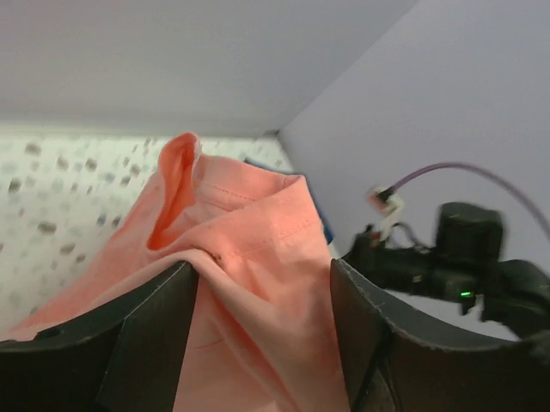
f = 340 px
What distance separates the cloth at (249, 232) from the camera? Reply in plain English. Roughly 0.147 meters.
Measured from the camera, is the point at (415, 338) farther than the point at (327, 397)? Nope
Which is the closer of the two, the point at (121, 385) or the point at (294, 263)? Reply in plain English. Going with the point at (121, 385).
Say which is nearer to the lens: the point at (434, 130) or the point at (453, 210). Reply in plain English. The point at (453, 210), by the look of it.
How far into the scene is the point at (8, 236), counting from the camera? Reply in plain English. It's 0.392 meters away.
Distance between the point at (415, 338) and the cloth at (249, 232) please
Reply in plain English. Just about 0.093 meters.
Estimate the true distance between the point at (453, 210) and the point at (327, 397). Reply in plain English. Around 0.307 meters.
